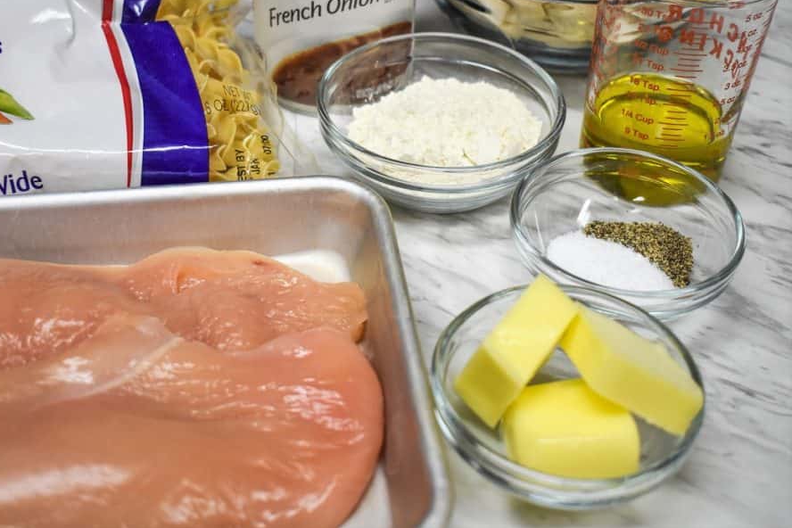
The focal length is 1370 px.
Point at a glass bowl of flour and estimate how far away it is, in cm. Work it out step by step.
Location: (440, 119)
Edge pixels: (319, 110), (562, 126)
Size in the image = sqrt((562 - 319)^2 + (126 - 110)^2) = 244 px
Physical size ≈ 9.2 cm
Depth = focal length * physical size / size in the image = 1370 * 9.2 / 244 = 51.7 cm
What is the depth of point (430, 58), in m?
0.563
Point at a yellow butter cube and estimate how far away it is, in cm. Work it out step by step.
Location: (515, 350)
Edge pixels: (472, 408), (559, 290)
Size in the image = sqrt((559 - 472)^2 + (408 - 290)^2) = 147 px
Physical size ≈ 4.4 cm
Depth = focal length * physical size / size in the image = 1370 * 4.4 / 147 = 41.0 cm
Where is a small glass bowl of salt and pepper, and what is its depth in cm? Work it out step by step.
Location: (629, 228)
Edge pixels: (512, 199), (740, 256)
Size in the image = sqrt((740 - 512)^2 + (256 - 199)^2) = 235 px
Physical size ≈ 8.3 cm
Depth = focal length * physical size / size in the image = 1370 * 8.3 / 235 = 48.4 cm
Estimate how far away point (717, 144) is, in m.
0.496
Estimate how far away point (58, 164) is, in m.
0.481
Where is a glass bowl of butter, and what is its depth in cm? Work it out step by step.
Location: (567, 395)
Edge pixels: (433, 359), (699, 428)
Size in the image = sqrt((699 - 433)^2 + (428 - 359)^2) = 275 px
Physical size ≈ 8.0 cm
Depth = focal length * physical size / size in the image = 1370 * 8.0 / 275 = 39.9 cm
